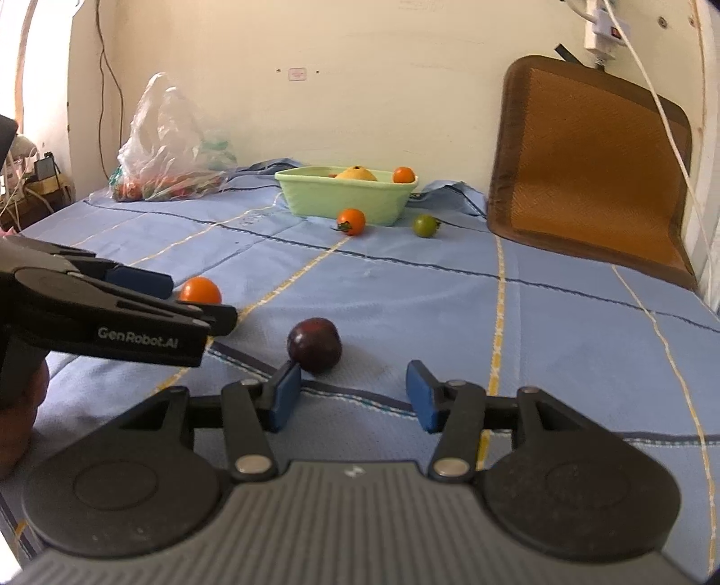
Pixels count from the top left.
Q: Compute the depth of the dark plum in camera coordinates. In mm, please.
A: Around 161mm
